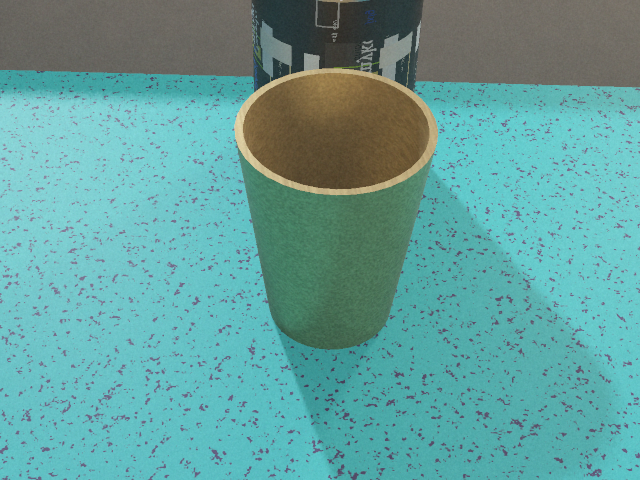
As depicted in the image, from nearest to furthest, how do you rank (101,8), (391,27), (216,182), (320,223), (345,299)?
(320,223) < (345,299) < (391,27) < (216,182) < (101,8)

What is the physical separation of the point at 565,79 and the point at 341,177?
0.337 m

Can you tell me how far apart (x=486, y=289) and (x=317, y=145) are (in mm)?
97

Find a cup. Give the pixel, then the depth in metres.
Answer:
(333, 232), 0.368 metres

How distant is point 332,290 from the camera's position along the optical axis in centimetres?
39.5

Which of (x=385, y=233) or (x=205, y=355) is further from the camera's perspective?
(x=205, y=355)

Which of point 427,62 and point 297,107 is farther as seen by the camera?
point 427,62

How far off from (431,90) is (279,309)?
7.29 inches

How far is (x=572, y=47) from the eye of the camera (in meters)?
0.700

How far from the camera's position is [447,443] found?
0.394 m

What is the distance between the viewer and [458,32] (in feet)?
2.275

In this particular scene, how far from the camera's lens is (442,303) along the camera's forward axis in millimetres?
445

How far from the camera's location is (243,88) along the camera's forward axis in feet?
1.808

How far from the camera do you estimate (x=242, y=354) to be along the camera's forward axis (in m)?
0.423

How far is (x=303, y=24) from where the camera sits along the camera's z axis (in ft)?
1.401

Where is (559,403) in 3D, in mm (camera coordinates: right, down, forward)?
(92, 63, 409)

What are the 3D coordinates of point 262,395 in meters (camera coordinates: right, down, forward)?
(-0.022, 0.060, 0.409)

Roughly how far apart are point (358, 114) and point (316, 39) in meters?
0.040
